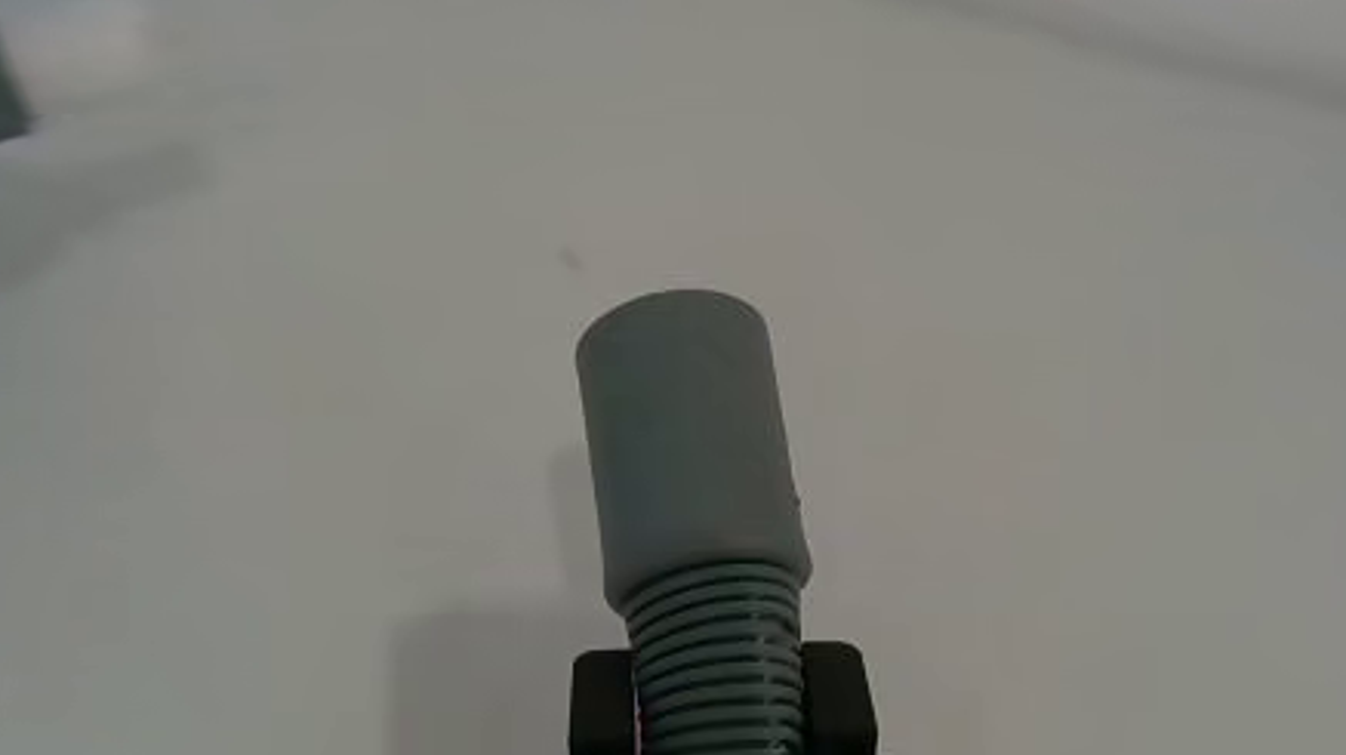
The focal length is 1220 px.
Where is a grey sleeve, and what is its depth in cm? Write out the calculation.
Pixel: (688, 426)
Opposite edges: (590, 461), (784, 430)
Size in pixels = sqrt((784 - 590)**2 + (461 - 430)**2) = 196 px
True size ~ 2.9 cm
Depth = focal length * true size / size in pixels = 1220 * 2.9 / 196 = 18.1 cm
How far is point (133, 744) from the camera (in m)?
0.201
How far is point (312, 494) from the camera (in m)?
0.227
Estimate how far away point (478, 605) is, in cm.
21.5
